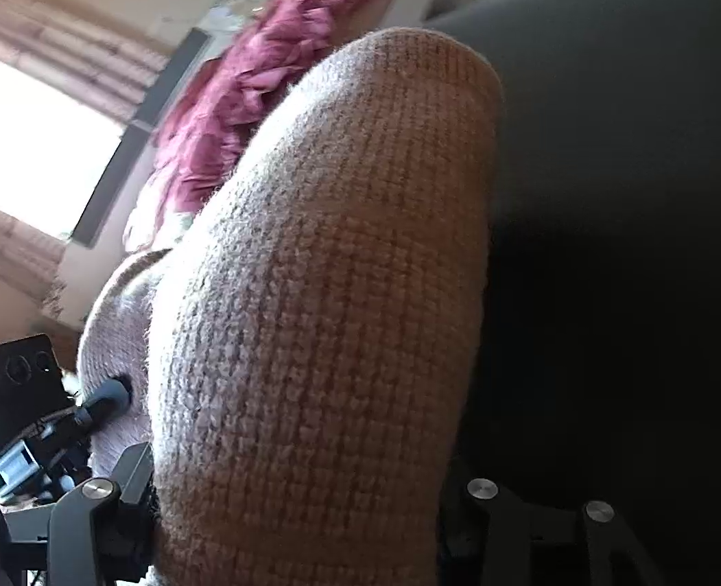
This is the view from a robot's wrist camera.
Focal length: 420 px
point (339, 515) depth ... 2.6 in
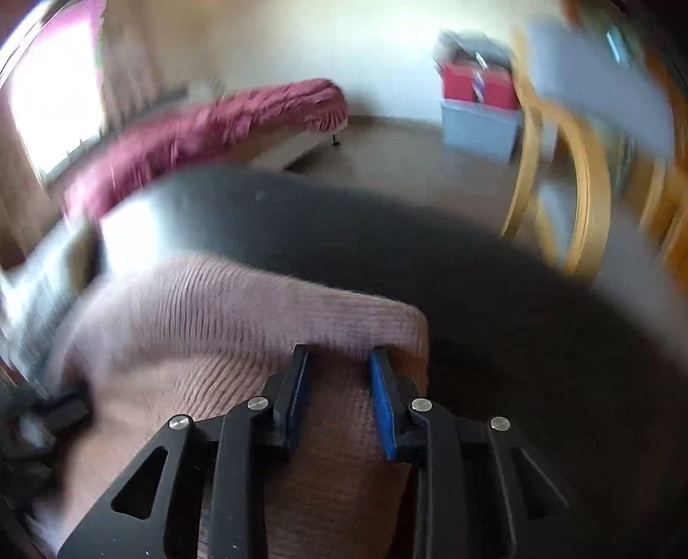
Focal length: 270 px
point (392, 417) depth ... 2.8 in
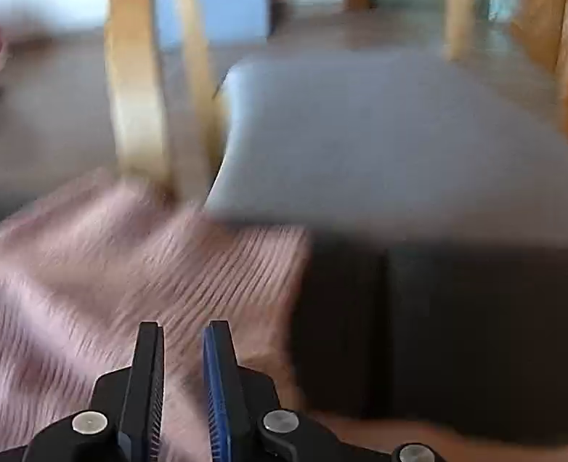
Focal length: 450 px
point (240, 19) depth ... 69.4 in
